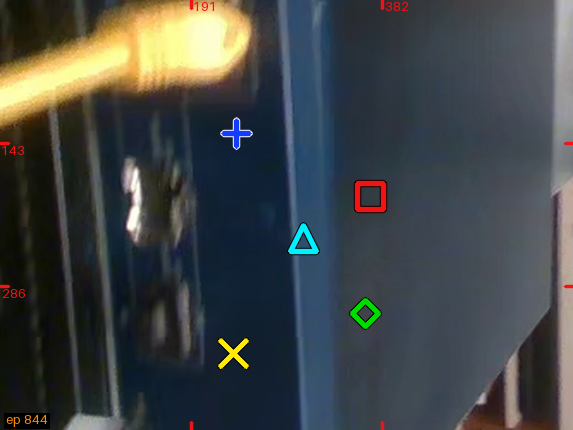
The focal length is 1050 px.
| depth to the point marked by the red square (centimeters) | 22.6 |
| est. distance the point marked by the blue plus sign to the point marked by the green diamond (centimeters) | 5.6 |
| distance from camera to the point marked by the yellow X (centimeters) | 21.1 |
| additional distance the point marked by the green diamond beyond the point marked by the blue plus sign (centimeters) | 3.3 |
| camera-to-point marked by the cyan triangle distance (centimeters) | 20.0 |
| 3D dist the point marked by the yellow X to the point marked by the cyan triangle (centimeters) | 2.9 |
